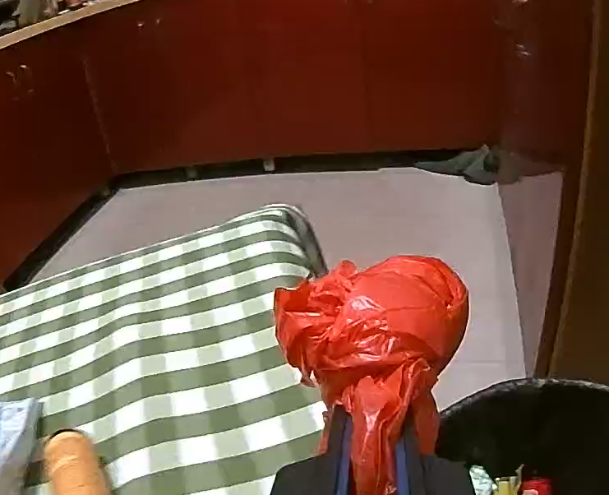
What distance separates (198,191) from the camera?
1.82 m

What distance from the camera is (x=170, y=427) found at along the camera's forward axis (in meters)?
0.20

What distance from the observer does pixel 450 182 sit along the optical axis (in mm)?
1578

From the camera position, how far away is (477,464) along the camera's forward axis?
32.4 centimetres

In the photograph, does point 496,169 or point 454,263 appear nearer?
point 454,263

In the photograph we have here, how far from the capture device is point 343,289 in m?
0.13

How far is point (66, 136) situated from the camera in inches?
65.76

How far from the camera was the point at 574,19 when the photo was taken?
46.0cm

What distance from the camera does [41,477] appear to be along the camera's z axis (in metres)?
0.19

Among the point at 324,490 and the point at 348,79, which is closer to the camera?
the point at 324,490

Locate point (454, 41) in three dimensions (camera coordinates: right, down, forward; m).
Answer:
(0.446, -0.651, 1.441)

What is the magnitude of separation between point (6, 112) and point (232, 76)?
769 mm

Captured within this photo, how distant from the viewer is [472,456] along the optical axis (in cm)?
32.2

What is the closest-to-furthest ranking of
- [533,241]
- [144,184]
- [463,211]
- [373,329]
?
1. [373,329]
2. [533,241]
3. [463,211]
4. [144,184]

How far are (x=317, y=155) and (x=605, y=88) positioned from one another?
4.911 feet

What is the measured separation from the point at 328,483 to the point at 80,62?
1.99m

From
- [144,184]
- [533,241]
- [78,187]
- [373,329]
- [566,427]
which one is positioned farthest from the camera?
[144,184]

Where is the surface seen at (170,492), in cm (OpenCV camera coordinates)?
(-5.3, 8.9, 17.0)

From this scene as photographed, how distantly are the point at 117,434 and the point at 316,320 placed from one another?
12.9 centimetres

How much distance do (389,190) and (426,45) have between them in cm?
48.1

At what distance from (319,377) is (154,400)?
0.403 ft

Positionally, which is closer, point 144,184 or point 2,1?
point 2,1

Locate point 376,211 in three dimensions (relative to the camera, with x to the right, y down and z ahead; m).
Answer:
(0.211, -0.107, 1.498)
